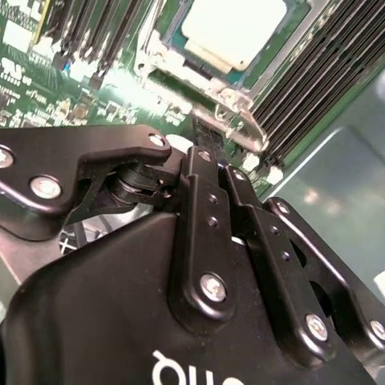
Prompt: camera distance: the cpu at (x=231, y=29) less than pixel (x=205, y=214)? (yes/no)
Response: no

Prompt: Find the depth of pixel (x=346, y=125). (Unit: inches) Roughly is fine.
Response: 8 in

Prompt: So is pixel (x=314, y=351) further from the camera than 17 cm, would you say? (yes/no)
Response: no

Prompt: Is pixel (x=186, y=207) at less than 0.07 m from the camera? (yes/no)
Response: no

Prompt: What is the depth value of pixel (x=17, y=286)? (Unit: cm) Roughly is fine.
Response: 6 cm

